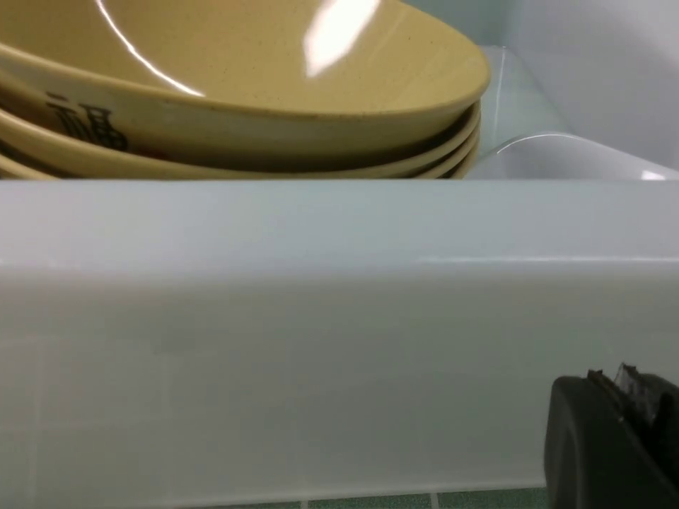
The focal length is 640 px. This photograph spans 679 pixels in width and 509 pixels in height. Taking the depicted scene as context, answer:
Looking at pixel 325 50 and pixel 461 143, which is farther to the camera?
pixel 325 50

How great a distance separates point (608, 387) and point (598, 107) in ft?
1.26

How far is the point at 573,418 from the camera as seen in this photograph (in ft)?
0.33

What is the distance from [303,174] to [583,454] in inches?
4.79

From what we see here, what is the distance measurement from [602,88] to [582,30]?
0.188 feet

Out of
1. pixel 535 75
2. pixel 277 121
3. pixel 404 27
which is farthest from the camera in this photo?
pixel 535 75

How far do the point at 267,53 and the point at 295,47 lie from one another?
1.5 centimetres

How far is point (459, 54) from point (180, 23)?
0.474ft

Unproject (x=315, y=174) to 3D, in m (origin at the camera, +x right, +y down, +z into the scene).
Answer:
(-0.007, -0.024, 0.191)

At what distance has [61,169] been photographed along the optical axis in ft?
0.62

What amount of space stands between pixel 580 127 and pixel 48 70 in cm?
39.2

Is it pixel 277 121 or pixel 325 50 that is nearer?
pixel 277 121

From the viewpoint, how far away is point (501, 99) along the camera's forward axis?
0.51m

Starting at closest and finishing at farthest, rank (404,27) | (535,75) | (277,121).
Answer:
(277,121) < (404,27) < (535,75)

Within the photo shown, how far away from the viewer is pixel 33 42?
0.28m

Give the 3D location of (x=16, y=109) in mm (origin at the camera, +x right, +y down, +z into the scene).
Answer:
(-92, -41, 187)

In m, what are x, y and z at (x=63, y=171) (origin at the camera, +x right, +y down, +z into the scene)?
(-0.080, -0.024, 0.190)

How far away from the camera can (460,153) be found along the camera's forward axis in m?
0.22

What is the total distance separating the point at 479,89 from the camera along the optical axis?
21.2 centimetres

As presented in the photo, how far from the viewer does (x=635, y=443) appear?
89 millimetres

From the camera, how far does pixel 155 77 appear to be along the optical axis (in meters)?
0.33

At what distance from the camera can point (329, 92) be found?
0.33 meters
